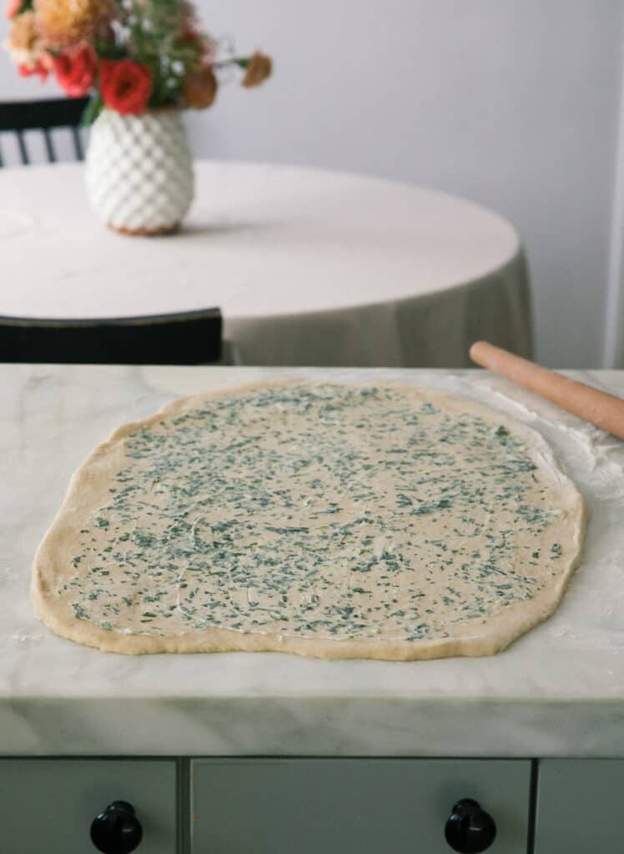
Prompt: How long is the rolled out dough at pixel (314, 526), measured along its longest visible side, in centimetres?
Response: It measures roughly 49.5 centimetres.

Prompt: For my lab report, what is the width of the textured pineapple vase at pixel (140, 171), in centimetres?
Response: Roughly 18.0 centimetres.

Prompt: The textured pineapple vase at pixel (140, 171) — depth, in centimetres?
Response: It's roughly 257.8 centimetres from the lens.

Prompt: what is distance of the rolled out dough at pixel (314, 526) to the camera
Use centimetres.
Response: Roughly 156.8 centimetres.

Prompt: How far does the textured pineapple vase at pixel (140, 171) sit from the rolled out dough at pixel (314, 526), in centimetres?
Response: Around 114.5 centimetres, point to point.

